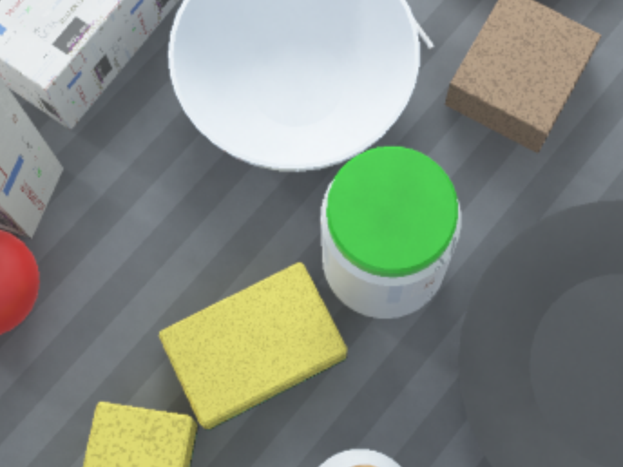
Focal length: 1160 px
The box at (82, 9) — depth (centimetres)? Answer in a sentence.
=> The picture puts the box at (82, 9) at a depth of 77 centimetres.
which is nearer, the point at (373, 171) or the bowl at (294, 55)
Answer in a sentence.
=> The nearer to the camera, of the point at (373, 171) and the bowl at (294, 55), is the point at (373, 171).
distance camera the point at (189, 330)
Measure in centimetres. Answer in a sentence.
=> Relative to the camera, the point at (189, 330) sits at a depth of 75 centimetres.
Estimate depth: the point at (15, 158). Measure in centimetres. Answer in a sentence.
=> In camera coordinates, the point at (15, 158) has a depth of 72 centimetres.
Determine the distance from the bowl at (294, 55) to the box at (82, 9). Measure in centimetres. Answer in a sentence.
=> The box at (82, 9) lies at a distance from the bowl at (294, 55) of about 15 centimetres.
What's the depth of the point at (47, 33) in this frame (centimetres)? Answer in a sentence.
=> The point at (47, 33) appears at a camera distance of 76 centimetres.
